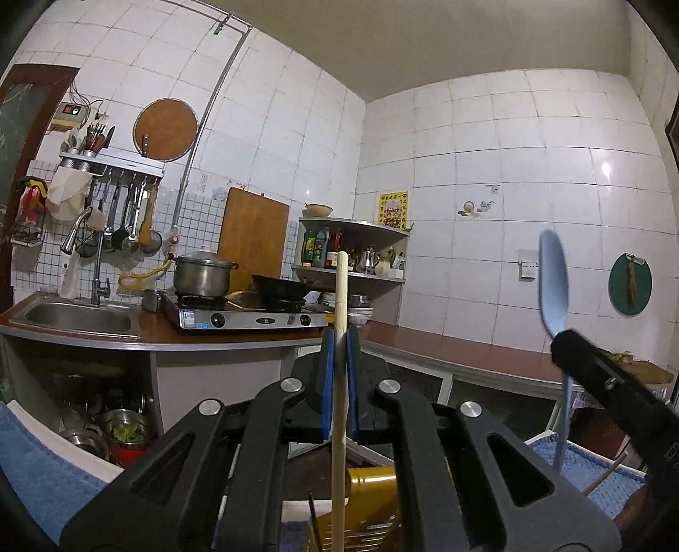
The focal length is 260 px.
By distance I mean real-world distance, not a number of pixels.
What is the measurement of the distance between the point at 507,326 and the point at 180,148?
2.039 metres

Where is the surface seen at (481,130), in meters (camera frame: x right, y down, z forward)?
(0.988, -0.978, 1.450)

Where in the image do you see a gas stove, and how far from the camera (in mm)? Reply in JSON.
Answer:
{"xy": [242, 316], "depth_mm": 936}

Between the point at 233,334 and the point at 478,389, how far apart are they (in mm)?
972

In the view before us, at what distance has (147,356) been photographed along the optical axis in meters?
0.624

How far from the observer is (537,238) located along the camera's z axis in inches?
47.01

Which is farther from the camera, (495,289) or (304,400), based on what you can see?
(495,289)

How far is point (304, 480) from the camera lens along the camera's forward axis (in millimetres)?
972

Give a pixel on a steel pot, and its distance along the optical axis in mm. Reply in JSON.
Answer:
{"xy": [204, 276], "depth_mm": 919}

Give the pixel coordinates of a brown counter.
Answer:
[458, 348]

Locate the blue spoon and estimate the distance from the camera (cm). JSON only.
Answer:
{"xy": [553, 280], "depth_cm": 9.5}

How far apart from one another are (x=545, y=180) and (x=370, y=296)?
57.28 inches

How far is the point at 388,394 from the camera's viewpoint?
0.245 feet

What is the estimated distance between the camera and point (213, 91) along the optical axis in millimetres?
1142

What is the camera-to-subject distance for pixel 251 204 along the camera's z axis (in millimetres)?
1445

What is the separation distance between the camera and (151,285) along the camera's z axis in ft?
3.409

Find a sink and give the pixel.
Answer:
(77,319)

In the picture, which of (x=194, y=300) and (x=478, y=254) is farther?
(x=478, y=254)

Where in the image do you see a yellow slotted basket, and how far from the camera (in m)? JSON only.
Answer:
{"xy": [374, 480], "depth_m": 0.122}

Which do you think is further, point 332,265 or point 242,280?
point 332,265

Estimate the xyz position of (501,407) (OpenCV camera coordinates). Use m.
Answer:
(0.641, 0.538, 0.787)

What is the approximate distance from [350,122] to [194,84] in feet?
4.550

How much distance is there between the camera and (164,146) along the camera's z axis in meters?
0.999
